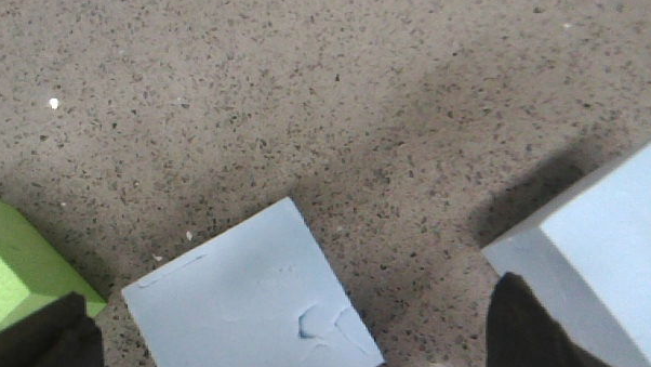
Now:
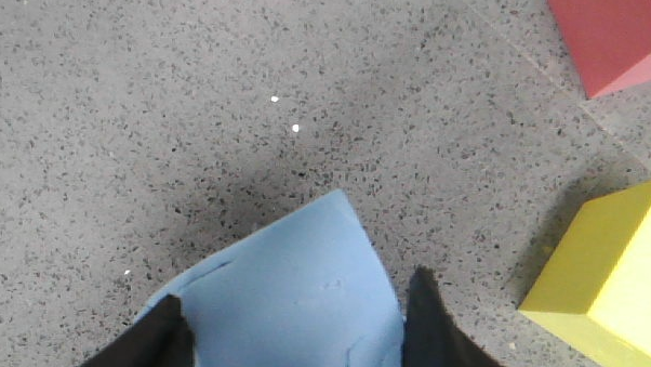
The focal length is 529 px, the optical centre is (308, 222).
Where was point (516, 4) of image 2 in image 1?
out of view
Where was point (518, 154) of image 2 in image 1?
out of view
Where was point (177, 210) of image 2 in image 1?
[452, 114]
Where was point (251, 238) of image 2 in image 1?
moved
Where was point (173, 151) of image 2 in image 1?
[456, 54]
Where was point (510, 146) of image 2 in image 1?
out of view
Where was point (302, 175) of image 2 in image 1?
[589, 106]
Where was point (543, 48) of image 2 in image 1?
out of view
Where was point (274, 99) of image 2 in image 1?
[569, 24]
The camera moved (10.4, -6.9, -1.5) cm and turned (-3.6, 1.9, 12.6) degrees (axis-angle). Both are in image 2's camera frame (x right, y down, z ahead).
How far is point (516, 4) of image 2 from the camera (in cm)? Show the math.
Same point in image 1: out of view, so can't triangulate
Depth by eye ≈ 26.2 cm
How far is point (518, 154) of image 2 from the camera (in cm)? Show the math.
Same point in image 1: out of view, so can't triangulate
Depth by eye ≈ 25.1 cm
